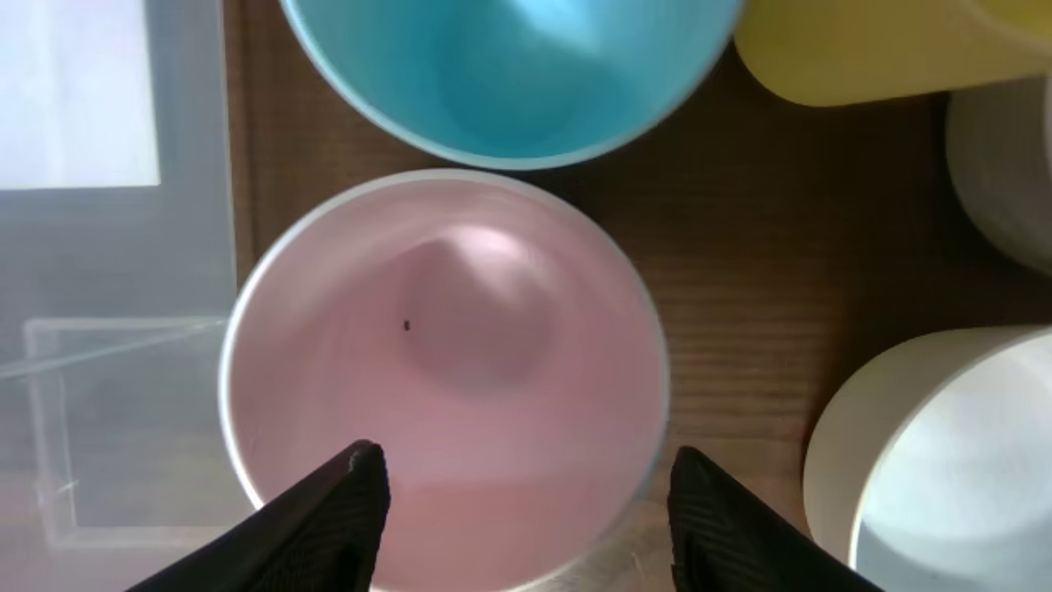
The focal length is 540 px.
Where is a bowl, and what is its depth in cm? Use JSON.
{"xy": [444, 334], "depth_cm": 16.9}
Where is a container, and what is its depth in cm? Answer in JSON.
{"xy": [926, 467], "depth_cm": 18.0}
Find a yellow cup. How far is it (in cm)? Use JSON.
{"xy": [839, 51], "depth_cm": 11.3}
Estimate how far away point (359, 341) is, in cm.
14.2
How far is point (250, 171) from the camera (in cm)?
16.6
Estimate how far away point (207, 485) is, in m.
0.177
